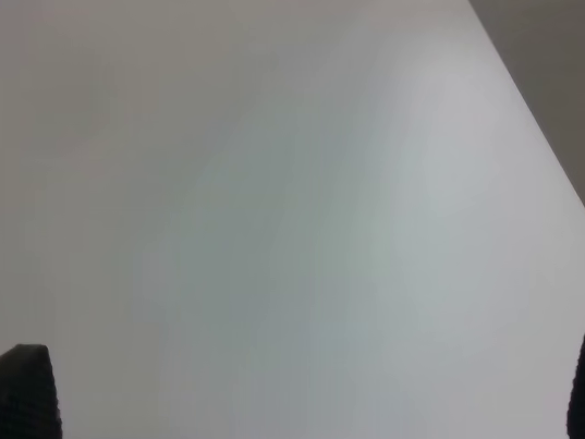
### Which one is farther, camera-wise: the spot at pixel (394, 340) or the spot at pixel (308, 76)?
The spot at pixel (308, 76), it's more distant.

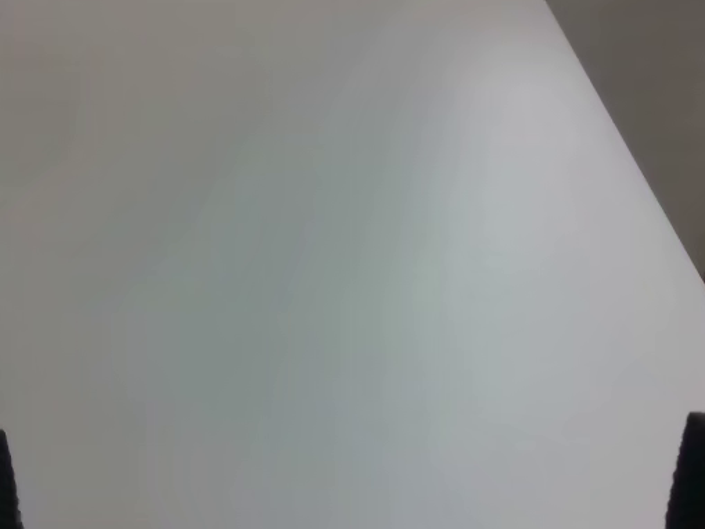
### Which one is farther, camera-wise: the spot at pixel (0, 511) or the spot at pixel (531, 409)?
The spot at pixel (531, 409), it's more distant.

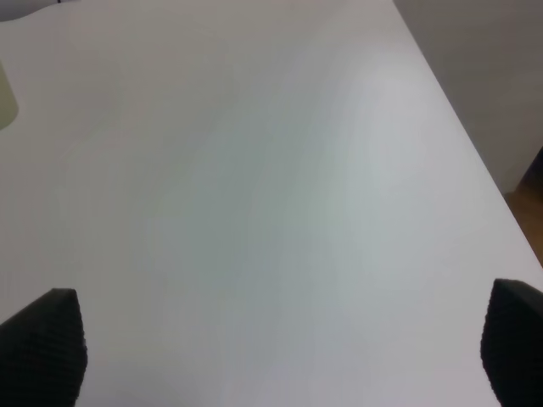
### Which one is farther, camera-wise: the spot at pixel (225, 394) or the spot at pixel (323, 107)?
The spot at pixel (323, 107), it's more distant.

